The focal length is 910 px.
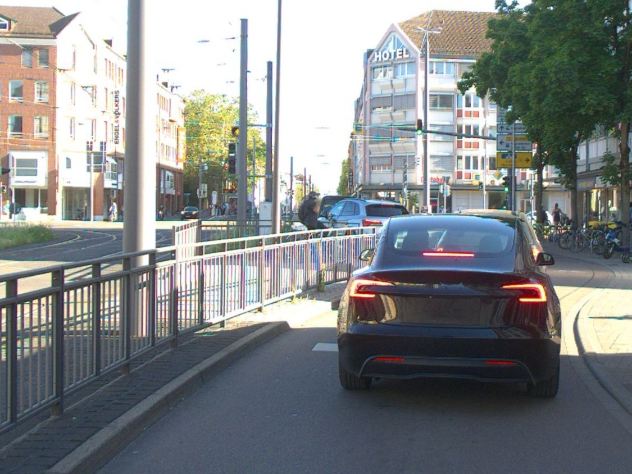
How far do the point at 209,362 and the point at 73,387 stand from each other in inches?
80.6

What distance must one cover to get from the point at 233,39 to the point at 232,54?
7.57 ft

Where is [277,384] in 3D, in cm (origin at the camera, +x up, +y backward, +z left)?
(-120, -787, 32)

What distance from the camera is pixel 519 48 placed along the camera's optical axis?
34.7 metres

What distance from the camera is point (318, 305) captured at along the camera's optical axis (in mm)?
12611

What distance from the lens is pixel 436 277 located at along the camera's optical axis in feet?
22.6

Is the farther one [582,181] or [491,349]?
[582,181]

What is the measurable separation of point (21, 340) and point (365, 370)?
8.94 ft

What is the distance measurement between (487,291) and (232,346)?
337cm

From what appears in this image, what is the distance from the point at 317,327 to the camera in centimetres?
1131

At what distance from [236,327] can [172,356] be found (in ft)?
6.71

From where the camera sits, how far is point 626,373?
27.2 feet

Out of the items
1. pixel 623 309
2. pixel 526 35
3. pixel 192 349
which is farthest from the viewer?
pixel 526 35

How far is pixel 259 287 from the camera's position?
38.0ft

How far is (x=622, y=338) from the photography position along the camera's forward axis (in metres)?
10.3

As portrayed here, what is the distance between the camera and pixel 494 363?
21.5 ft

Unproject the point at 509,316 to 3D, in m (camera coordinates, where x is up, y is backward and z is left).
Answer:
(-0.57, -6.79, -1.46)

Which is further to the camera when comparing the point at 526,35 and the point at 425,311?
the point at 526,35

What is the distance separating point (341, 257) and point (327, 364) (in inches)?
254

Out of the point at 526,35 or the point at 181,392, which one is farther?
the point at 526,35

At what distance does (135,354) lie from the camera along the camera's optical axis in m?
7.70

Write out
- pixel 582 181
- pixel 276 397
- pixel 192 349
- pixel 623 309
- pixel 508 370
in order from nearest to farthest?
pixel 508 370 < pixel 276 397 < pixel 192 349 < pixel 623 309 < pixel 582 181

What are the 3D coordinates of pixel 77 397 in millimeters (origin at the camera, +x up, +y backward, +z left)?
(-1096, -6696, 1695)
